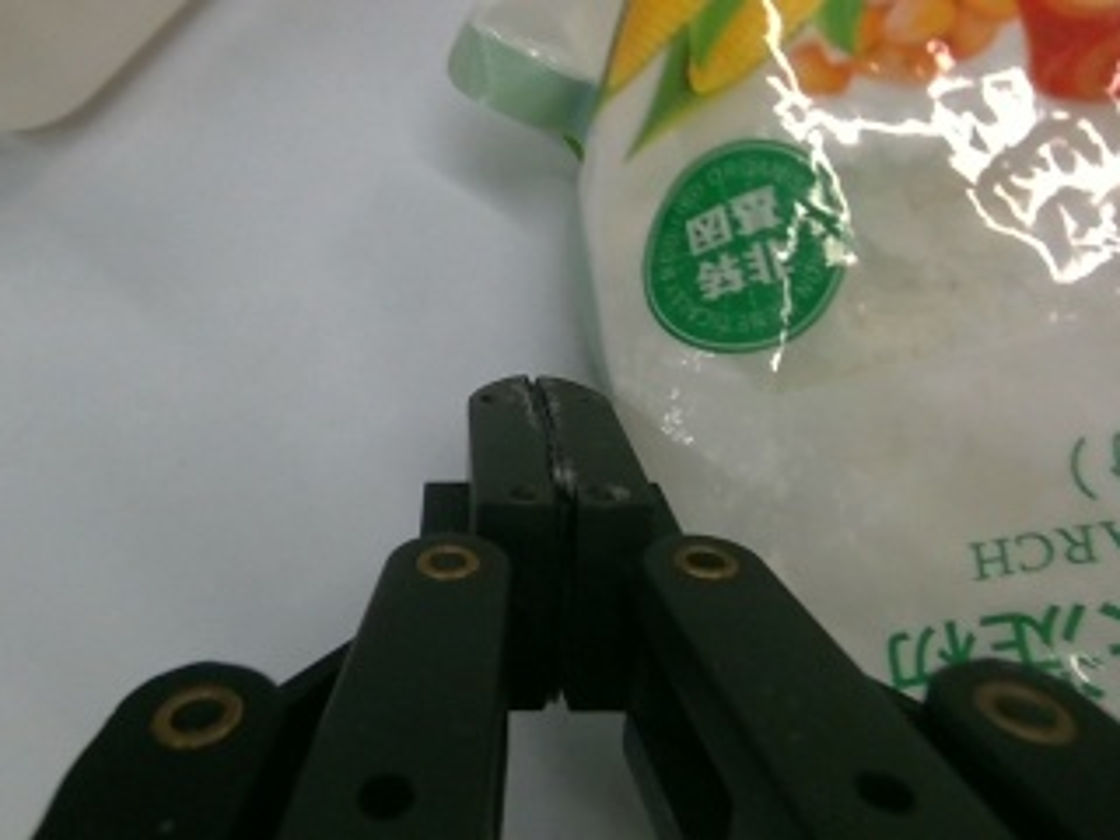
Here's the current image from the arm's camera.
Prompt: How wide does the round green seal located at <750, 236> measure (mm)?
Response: around 28 mm

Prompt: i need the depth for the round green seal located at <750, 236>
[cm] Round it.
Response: around 11 cm

